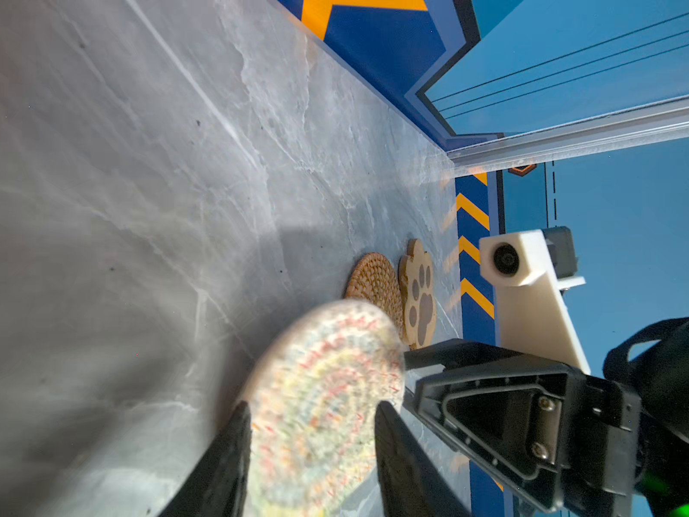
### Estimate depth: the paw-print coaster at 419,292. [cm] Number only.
33.0

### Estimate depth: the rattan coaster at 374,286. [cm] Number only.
23.2

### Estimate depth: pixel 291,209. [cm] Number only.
15.5

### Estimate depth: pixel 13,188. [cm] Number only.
6.3

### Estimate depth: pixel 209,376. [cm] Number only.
10.8

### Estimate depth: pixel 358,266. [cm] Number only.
21.2

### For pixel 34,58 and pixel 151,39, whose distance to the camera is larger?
pixel 151,39

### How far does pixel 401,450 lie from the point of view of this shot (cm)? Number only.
7.3

